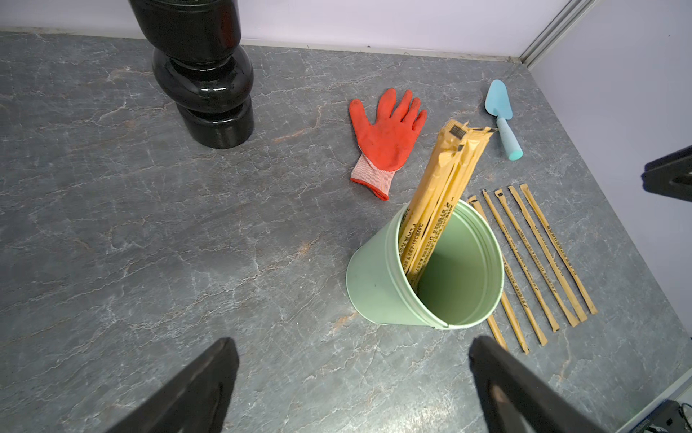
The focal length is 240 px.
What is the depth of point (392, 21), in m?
0.503
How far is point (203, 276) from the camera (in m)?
0.287
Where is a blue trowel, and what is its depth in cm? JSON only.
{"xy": [498, 107], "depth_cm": 54.0}
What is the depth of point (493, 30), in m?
0.597
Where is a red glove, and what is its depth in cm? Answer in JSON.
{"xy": [385, 139], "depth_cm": 42.2}
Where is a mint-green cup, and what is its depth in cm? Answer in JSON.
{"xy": [387, 300], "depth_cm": 21.5}
